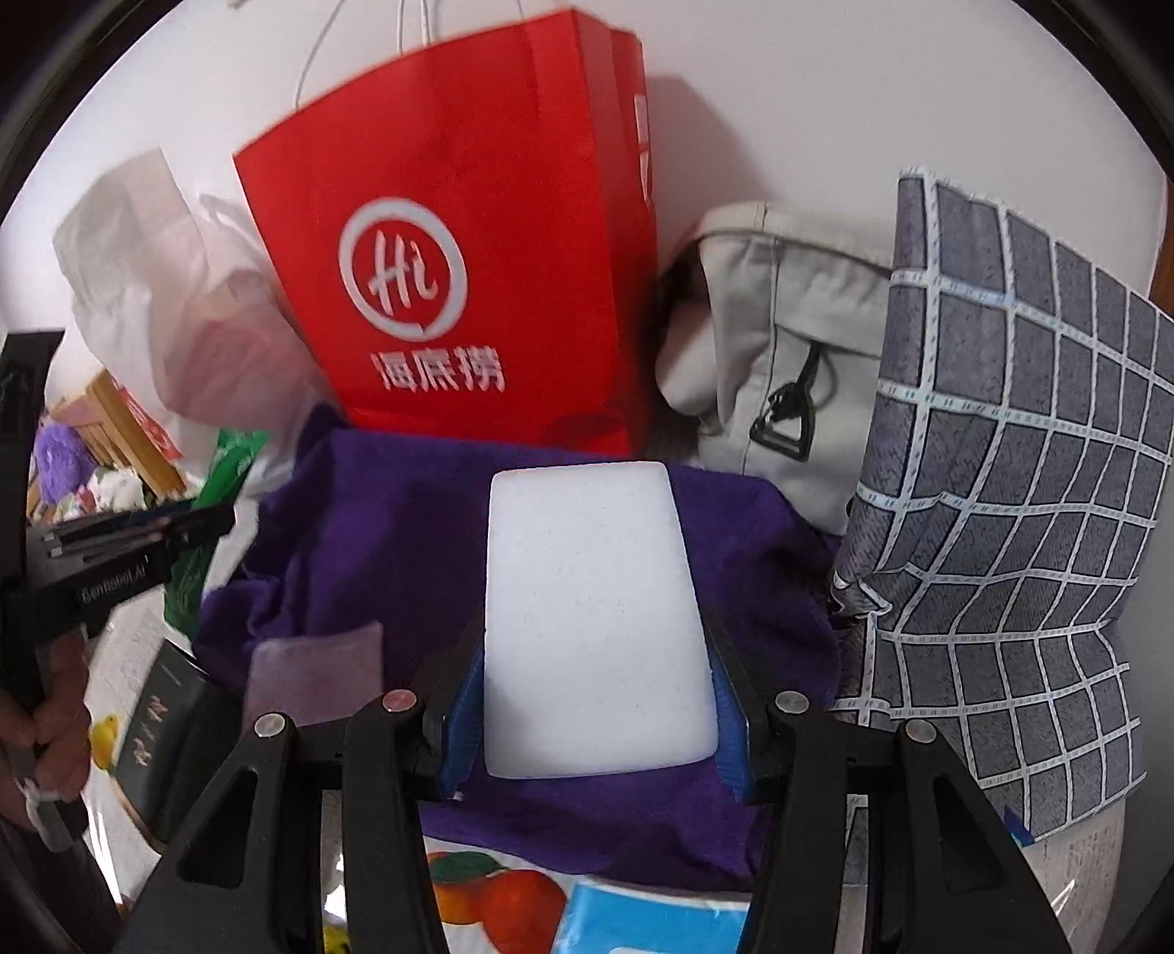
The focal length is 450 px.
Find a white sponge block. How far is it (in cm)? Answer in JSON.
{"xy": [596, 664], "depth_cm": 8.9}
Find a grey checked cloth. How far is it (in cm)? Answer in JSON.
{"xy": [960, 531], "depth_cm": 15.0}
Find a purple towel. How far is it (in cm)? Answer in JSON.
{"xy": [376, 525], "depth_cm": 29.1}
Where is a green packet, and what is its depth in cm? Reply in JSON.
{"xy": [238, 448], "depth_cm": 19.3}
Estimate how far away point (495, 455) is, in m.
0.28
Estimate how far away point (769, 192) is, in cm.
23.1
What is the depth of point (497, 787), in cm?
17.4
